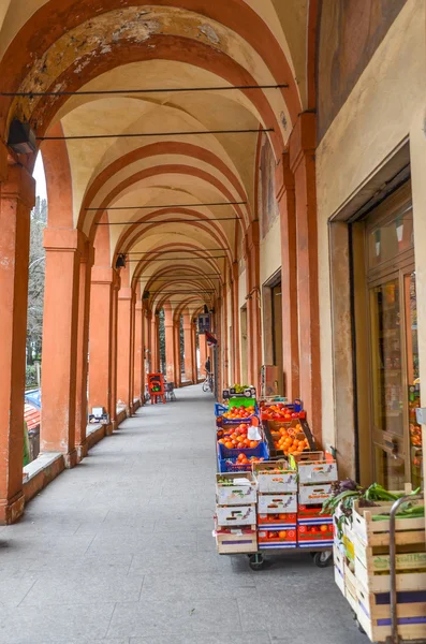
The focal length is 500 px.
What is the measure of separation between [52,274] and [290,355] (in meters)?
4.56

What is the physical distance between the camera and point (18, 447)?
19.6 feet

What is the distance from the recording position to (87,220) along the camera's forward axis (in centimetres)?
977

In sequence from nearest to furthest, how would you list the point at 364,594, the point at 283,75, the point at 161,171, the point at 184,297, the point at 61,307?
the point at 364,594
the point at 283,75
the point at 61,307
the point at 161,171
the point at 184,297

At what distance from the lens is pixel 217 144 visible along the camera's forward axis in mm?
9938

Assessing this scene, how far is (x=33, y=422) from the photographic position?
10836mm

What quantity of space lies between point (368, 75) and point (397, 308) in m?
1.82

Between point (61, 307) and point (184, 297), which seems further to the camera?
point (184, 297)

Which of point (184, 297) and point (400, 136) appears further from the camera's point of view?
point (184, 297)

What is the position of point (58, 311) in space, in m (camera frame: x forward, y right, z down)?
(8.61, -2.66, -0.18)

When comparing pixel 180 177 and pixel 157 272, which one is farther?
pixel 157 272

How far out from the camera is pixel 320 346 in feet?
17.7

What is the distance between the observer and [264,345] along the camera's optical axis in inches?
372

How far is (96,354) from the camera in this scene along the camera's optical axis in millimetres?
12461

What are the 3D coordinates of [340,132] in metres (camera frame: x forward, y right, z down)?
(4.51, 1.15, -1.71)

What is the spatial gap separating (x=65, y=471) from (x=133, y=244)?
8741 mm

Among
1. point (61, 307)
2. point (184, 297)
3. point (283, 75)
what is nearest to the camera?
point (283, 75)

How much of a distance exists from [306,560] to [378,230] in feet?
9.93

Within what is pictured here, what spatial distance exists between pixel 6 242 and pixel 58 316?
293 centimetres

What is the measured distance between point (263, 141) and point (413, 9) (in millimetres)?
6403

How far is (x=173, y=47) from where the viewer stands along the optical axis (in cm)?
691

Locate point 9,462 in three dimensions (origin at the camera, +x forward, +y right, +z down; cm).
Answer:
(565, -230, 158)

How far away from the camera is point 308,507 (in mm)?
4254
